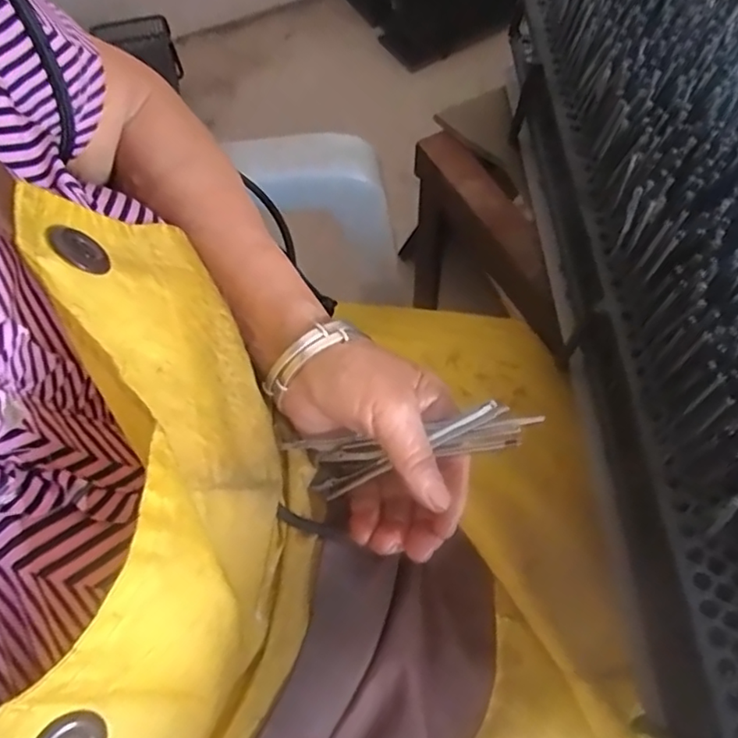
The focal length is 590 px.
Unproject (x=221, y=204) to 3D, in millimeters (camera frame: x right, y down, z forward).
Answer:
(-82, -91, 328)

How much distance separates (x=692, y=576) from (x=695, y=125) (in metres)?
0.259

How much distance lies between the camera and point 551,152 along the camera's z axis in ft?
1.390

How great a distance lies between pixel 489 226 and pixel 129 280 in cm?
32.4

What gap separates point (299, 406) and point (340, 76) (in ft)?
4.052

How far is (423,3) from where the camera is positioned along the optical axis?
1143 millimetres

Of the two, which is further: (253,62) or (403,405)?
(253,62)

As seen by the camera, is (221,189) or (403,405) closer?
(403,405)

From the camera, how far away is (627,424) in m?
0.327

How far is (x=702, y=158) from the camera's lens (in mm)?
339

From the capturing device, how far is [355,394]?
0.286 m

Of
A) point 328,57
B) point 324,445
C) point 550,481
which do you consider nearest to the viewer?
point 324,445

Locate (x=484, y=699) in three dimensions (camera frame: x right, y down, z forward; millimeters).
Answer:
(65, 185, 332)

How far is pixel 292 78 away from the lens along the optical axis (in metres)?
1.365

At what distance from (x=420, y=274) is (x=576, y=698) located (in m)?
0.421

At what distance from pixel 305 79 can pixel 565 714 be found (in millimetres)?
1360

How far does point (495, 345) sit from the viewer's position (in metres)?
0.464

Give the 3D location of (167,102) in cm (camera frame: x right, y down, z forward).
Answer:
(-11.5, -15.2, 33.9)

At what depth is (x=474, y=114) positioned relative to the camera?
1.701 feet

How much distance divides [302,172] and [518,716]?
381 millimetres

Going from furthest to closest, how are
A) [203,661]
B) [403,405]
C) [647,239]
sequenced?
[647,239] > [403,405] > [203,661]

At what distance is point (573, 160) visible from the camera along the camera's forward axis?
1.302ft

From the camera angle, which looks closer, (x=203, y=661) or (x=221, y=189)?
(x=203, y=661)
